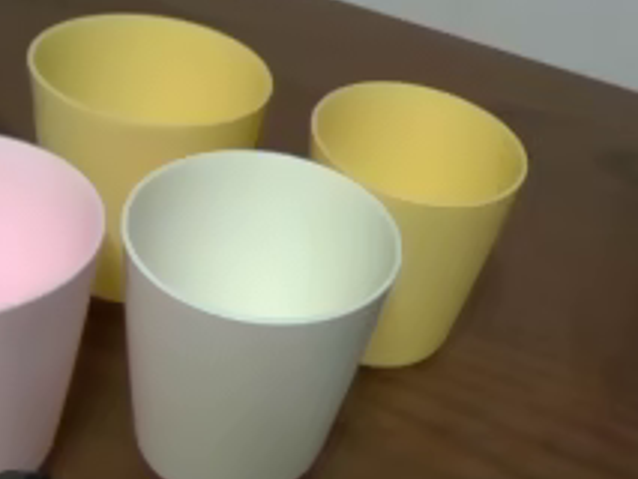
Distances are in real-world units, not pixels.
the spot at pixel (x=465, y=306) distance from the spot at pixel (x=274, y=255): 11.4 cm
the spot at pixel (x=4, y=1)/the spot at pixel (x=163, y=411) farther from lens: The spot at pixel (x=4, y=1)
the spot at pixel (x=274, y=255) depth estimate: 31.6 cm
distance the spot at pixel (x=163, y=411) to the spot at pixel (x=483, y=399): 12.6 cm
